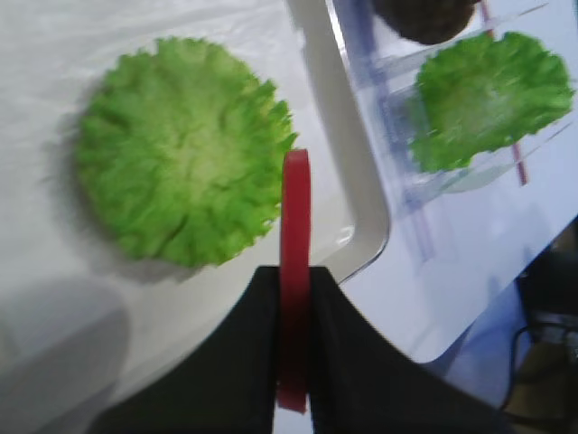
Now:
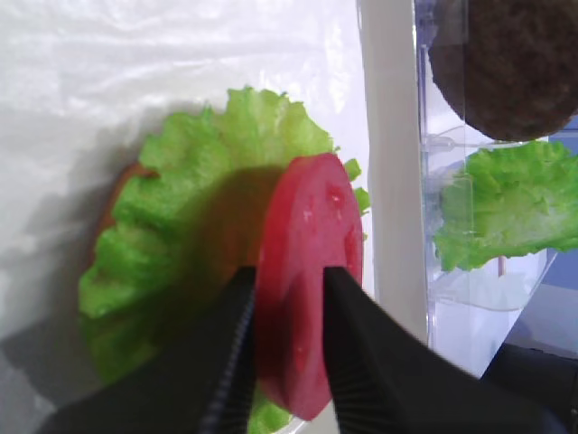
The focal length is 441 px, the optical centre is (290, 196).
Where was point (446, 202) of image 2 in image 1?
[410, 113]
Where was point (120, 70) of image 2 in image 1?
[97, 45]
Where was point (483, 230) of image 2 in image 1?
[441, 126]
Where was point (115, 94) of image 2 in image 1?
[96, 59]
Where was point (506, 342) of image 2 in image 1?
[551, 248]
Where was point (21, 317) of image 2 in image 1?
[65, 182]
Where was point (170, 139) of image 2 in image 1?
[123, 74]
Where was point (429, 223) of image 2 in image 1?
[401, 132]
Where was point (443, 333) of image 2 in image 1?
[448, 229]
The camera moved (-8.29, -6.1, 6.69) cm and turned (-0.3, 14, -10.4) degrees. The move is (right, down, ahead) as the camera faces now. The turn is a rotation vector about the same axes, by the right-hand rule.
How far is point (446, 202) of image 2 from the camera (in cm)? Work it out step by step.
In image 1: (410, 113)
Lens distortion: small
Corrected for the turn = (410, 113) rotated by (0.3, -14, 10.4) degrees = (313, 126)
Shift in x = 313 - 446 = -133 px
Pixels from centre = 313 - 290 = 23 px
Depth = (focal length * move right - pixels from centre * move ahead) / shift = (441 * (-8.29) - 23 * 6.69) / (-133) = (-3655.89 - 153.87) / (-133) = -3809.76 / (-133) = 28.6 cm
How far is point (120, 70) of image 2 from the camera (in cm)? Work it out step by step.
In image 1: (97, 45)
Lens distortion: small
Corrected for the turn = (97, 45) rotated by (0.3, -14, 10.4) degrees = (-12, -28)
Shift in x = -12 - 120 = -132 px
Pixels from centre = -12 - 290 = -302 px
Depth = (focal length * move right - pixels from centre * move ahead) / shift = (441 * (-8.29) - (-302) * 6.69) / (-132) = (-3655.89 - (-2020.38)) / (-132) = -1635.51 / (-132) = 12.4 cm
